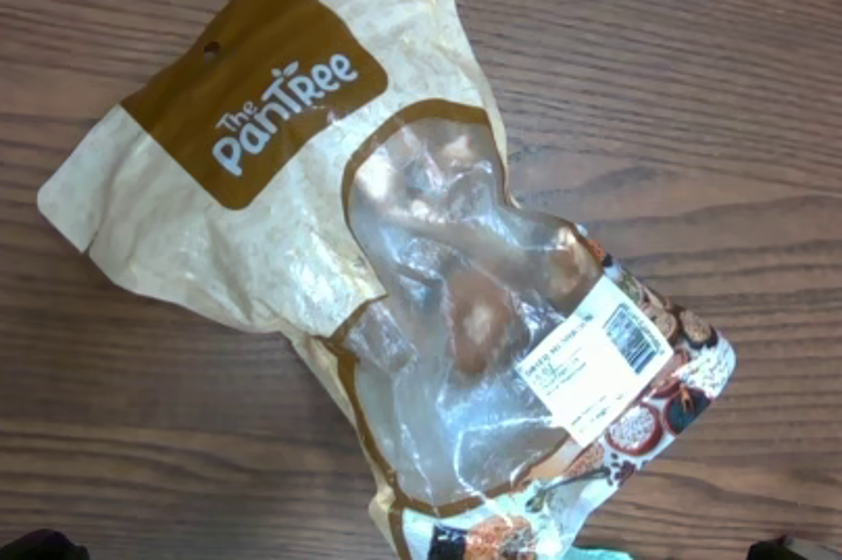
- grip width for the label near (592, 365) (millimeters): 47
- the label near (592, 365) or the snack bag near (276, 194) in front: snack bag
